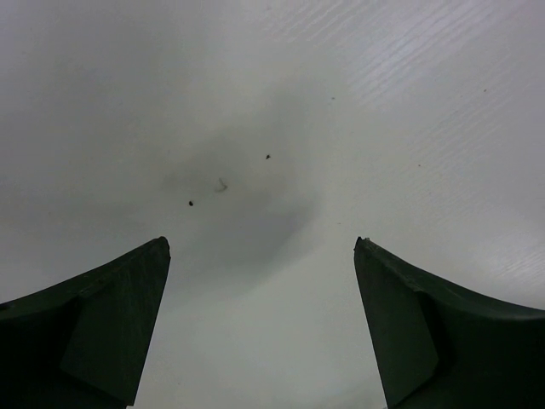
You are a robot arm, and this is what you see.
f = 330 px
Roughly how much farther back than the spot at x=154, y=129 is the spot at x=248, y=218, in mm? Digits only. 38
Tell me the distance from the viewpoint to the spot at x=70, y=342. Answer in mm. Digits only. 78
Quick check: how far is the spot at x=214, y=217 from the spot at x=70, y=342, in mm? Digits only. 107
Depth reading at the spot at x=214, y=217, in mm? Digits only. 181
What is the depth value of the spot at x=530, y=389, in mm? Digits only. 53
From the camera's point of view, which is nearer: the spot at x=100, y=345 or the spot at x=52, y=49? spot at x=100, y=345
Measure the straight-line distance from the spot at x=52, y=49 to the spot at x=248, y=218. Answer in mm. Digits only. 113
